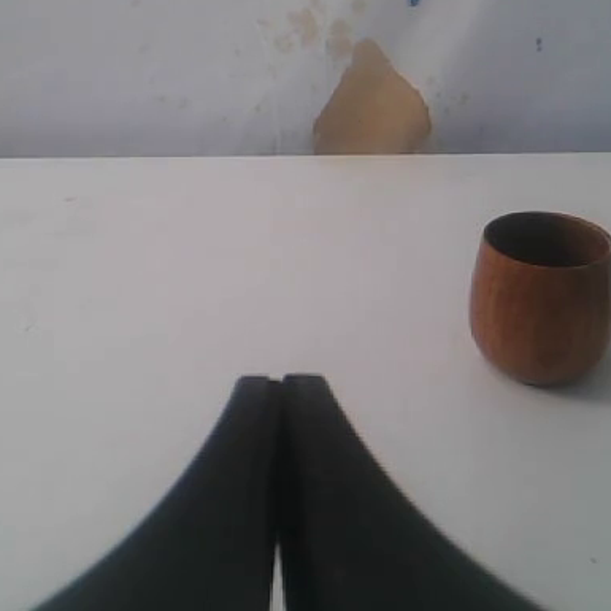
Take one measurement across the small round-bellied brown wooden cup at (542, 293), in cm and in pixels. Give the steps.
Physical size ≈ 9.1 cm
Endpoints: (542, 213), (542, 384)
Apparent size = 384 - 213 = 171 px
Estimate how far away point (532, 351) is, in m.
0.40
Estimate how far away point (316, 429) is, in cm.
9.9
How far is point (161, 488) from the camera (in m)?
0.33
